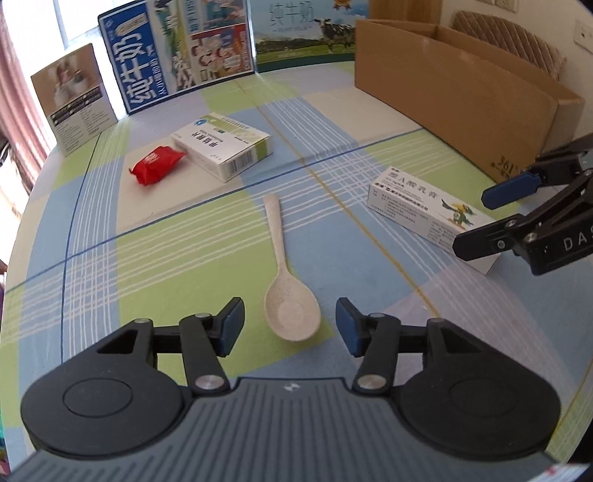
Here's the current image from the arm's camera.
What's the distance from my viewpoint to the red snack packet near (155, 165)?
=> Around 28.1 cm.
Next: the beige spoon near (276, 237) or the spot at (196, 164), which is closer to the camera?
=> the beige spoon near (276, 237)
Is the ointment box near (430, 211) farther from the camera than the white-and-green medicine box near (225, 144), or is it the other way around?
=> The white-and-green medicine box, I'd say.
Seen from the camera, which is farther off, the spot at (82, 92) or the spot at (277, 320)?
=> The spot at (82, 92) is deeper.
